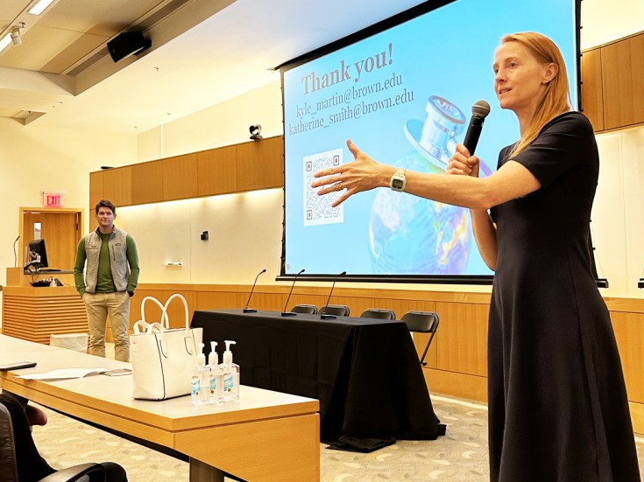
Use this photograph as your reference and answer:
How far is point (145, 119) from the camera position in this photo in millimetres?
10831

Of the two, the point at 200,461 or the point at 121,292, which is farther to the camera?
the point at 121,292

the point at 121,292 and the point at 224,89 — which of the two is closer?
the point at 121,292

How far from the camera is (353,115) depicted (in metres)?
6.90

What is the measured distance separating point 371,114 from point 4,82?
17.3ft

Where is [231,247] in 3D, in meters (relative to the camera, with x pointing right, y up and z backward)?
(-1.19, -0.08, -9.07)

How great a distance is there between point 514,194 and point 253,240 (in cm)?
748

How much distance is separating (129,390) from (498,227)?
1.22 meters

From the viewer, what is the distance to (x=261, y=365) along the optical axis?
192 inches

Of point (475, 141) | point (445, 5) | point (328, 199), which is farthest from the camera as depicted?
point (328, 199)

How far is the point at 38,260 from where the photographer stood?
27.3 feet

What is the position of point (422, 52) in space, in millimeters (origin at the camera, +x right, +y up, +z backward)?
(890, 1665, -6074)

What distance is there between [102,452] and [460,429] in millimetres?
2248

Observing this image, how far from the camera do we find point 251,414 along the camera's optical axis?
1.73 metres

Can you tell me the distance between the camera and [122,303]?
6468 mm

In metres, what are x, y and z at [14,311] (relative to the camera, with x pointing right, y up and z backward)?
(-3.81, -0.88, -8.50)

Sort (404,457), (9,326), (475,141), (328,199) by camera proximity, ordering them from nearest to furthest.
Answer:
(475,141) → (404,457) → (328,199) → (9,326)

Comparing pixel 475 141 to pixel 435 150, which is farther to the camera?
pixel 435 150

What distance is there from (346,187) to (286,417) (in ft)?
2.28

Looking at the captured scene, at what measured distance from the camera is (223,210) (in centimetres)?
920

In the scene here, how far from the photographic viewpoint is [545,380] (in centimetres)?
137

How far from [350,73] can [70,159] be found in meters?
6.57

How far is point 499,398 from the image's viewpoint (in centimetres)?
148
